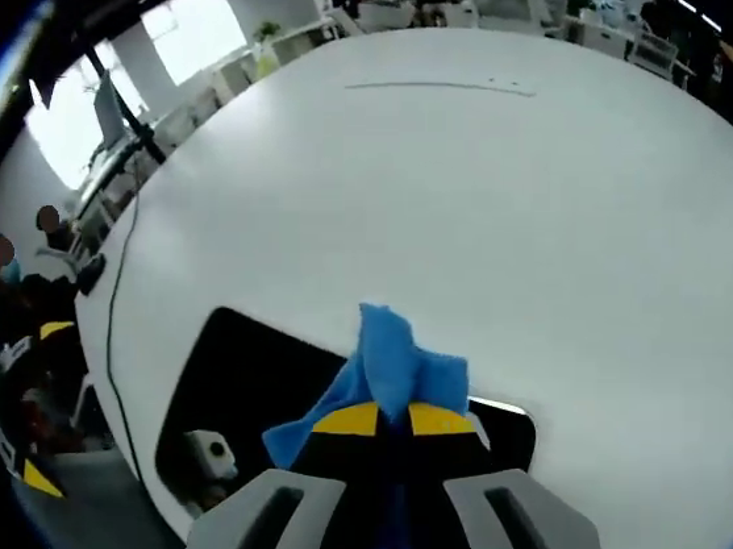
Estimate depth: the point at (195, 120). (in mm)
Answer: about 2999 millimetres
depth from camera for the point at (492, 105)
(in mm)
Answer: about 258 millimetres
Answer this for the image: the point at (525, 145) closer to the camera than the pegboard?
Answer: I can't see the pegboard here.
